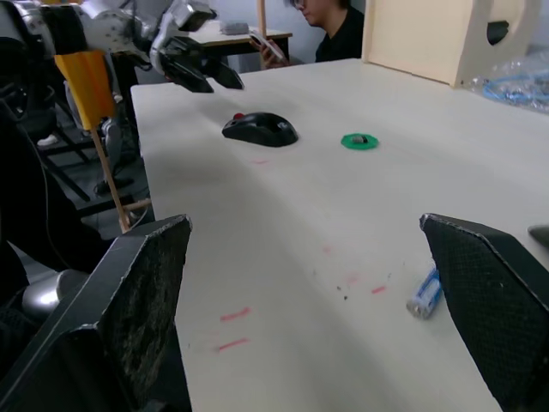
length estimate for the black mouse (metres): 0.10
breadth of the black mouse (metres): 0.04
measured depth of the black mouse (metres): 0.44
